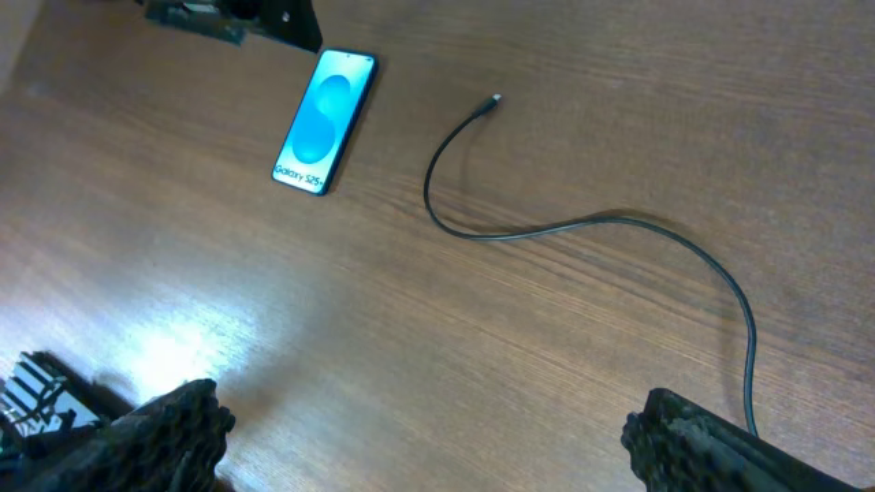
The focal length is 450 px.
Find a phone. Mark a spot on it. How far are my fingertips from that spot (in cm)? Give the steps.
Where the fingertips would meet: pixel (432, 407), depth: about 9.5 cm
Phone: pixel (311, 152), depth: about 47.2 cm
Forward = object depth - fingertip depth = 47.2 - 9.5 = 37.7 cm
Right of the fingertips: about -13.0 cm
Down from the fingertips: about -13.3 cm
Total distance = sqrt(forward^2 + right^2 + down^2) = sqrt(37.7^2 + (-13.0)^2 + (-13.3)^2) = 42.0 cm
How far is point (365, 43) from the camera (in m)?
0.488
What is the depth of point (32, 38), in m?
0.730
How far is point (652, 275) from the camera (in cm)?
34.3
